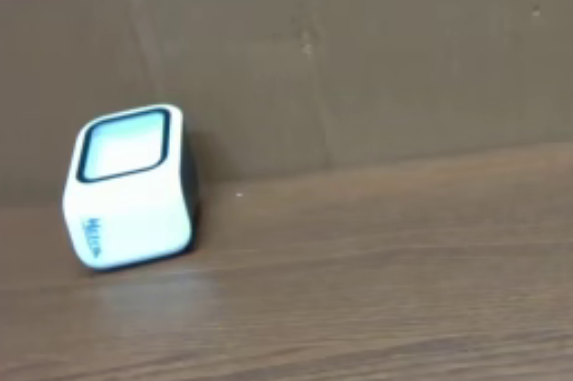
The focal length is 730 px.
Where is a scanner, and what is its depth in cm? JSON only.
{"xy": [132, 188], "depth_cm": 53.7}
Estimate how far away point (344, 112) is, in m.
0.64
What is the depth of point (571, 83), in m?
0.59
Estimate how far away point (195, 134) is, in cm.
66.8
